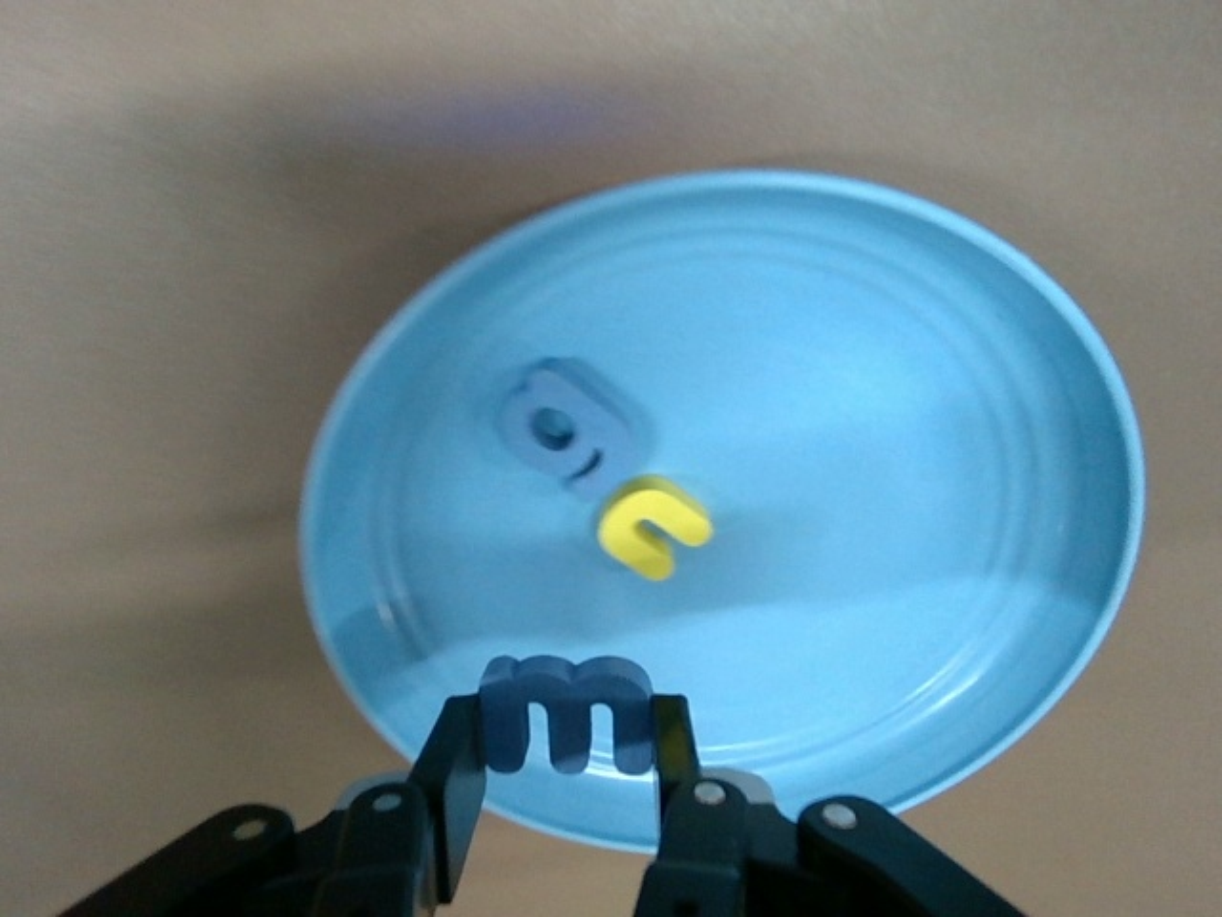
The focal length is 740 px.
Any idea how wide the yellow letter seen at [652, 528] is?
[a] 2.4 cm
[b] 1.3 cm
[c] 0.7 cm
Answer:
a
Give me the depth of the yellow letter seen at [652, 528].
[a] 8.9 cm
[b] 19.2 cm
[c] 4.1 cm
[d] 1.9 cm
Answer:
b
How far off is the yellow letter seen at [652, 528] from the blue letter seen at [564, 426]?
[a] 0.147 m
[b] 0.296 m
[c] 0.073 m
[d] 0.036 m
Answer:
d
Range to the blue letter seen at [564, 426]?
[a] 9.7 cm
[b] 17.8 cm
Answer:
b
